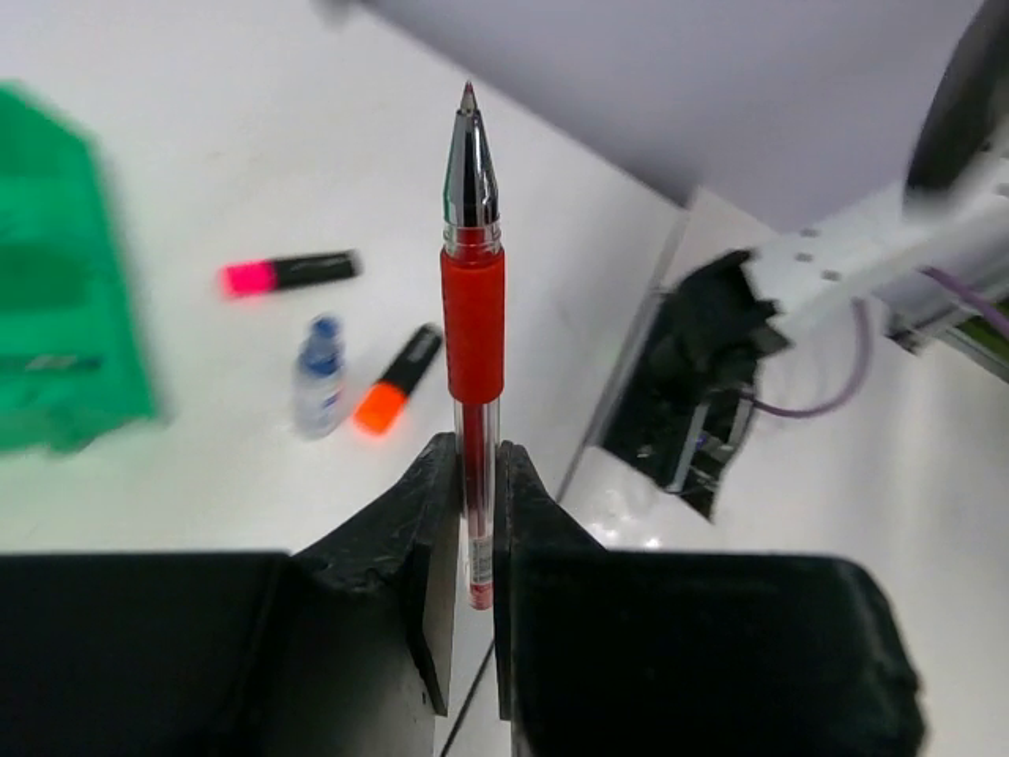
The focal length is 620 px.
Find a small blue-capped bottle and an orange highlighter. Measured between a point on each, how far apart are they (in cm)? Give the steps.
Small blue-capped bottle: pixel (320, 361), depth ≈ 36.0 cm
Orange highlighter: pixel (387, 398), depth ≈ 46.2 cm
Gap across the image ≈ 3.0 cm
Depth gap = 46.2 − 36.0 = 10.2 cm
Straight-line distance = √(gap across the image² + depth gap²) = √(3.0² + 10.2²) = 10.6 cm
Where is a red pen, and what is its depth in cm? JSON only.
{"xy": [470, 253], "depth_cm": 9.5}
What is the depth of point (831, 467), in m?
0.600
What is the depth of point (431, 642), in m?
0.072
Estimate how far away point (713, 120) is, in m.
0.664
